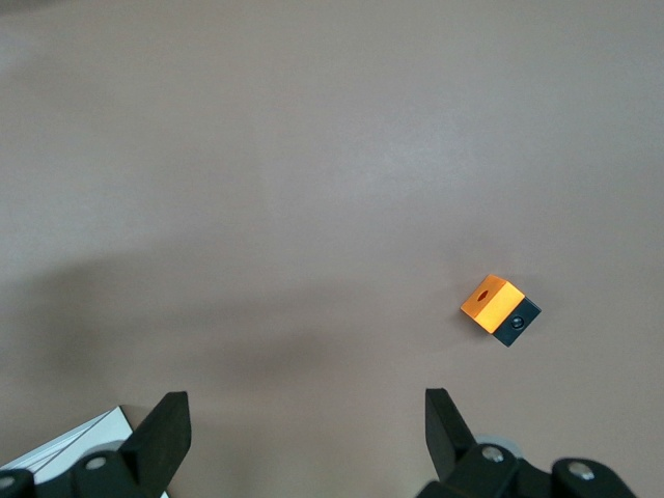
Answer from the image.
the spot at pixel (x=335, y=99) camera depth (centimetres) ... 61.4
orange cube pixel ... (x=501, y=307)
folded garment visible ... no
